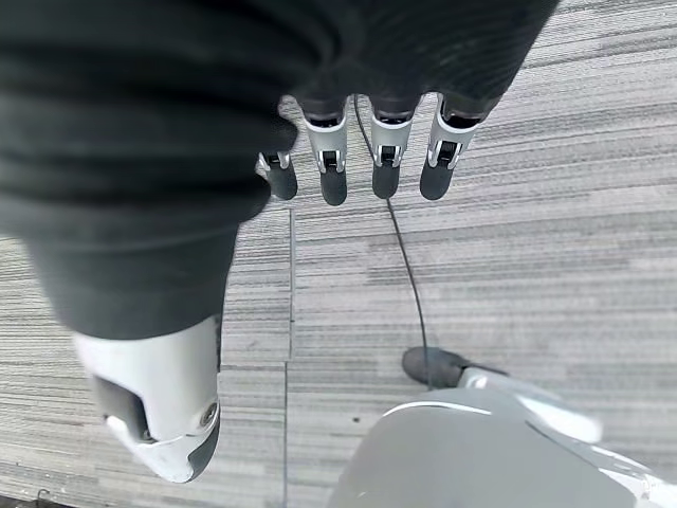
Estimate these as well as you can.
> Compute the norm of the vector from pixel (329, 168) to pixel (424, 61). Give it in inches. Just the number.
4.0
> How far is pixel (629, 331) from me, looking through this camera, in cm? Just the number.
49.9
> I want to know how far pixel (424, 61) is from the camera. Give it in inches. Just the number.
2.9
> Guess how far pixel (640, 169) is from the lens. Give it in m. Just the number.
0.506
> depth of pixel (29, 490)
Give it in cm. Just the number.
81.0
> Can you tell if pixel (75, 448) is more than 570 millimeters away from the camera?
yes
